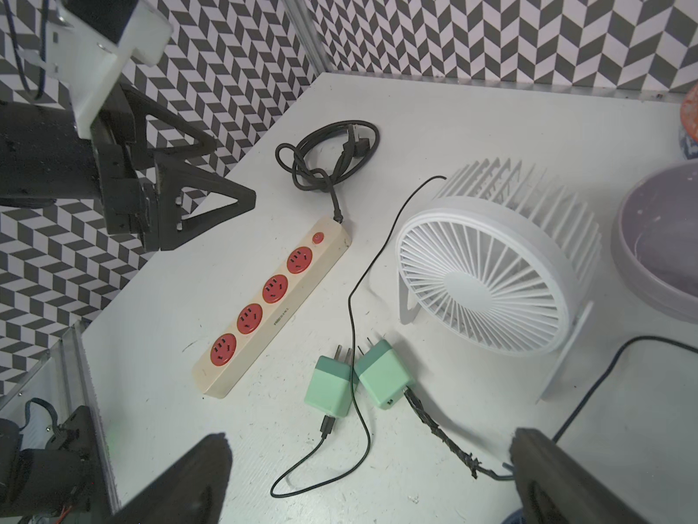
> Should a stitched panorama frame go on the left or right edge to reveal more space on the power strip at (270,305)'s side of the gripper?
Left
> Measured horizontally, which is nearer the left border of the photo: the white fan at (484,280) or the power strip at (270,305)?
The power strip
